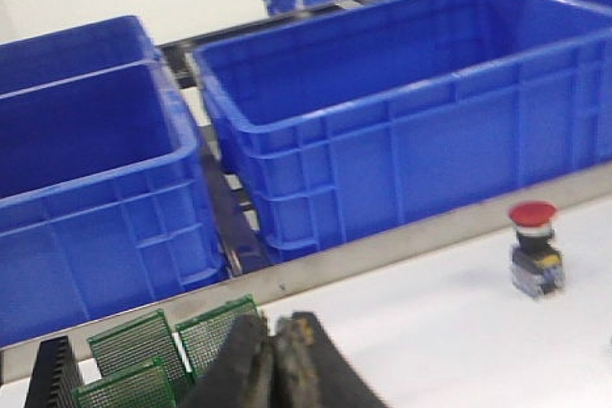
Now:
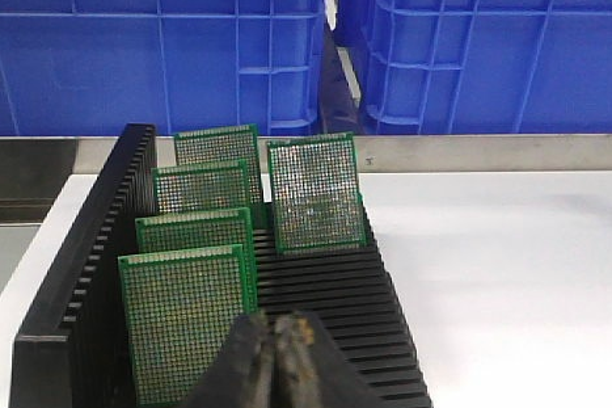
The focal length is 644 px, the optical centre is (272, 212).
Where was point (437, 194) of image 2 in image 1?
[349, 302]
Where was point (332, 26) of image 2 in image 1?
[218, 157]
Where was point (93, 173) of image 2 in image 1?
[24, 380]
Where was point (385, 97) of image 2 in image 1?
[279, 226]
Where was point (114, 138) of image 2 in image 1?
[35, 339]
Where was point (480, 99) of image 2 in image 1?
[361, 205]
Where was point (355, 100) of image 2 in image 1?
[255, 231]
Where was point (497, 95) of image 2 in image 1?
[374, 198]
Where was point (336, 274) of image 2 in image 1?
out of view
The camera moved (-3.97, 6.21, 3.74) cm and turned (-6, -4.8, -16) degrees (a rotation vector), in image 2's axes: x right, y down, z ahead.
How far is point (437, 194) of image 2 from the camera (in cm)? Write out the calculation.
In image 1: (349, 302)
Lens distortion: small
Corrected for the turn = (349, 302) rotated by (6, 4.8, 16) degrees = (384, 261)
Parallax in y = 261 - 194 = 67 px
Pixels from centre = 261 - 212 = 49 px
Depth = (focal length * move down - pixels from centre * move ahead) / parallax = (644 * 6.21 - 49 * 3.74) / 67 = (3999.24 - 183.26) / 67 = 3815.98 / 67 = 57.0 cm
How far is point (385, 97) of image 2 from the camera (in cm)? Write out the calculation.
In image 1: (279, 226)
Lens distortion: small
Corrected for the turn = (279, 226) rotated by (6, 4.8, 16) degrees = (338, 168)
Parallax in y = 168 - 97 = 71 px
Pixels from centre = 168 - 212 = -44 px
Depth = (focal length * move down - pixels from centre * move ahead) / parallax = (644 * 6.21 - (-44) * 3.74) / 71 = (3999.24 - (-164.56)) / 71 = 4163.8 / 71 = 58.6 cm
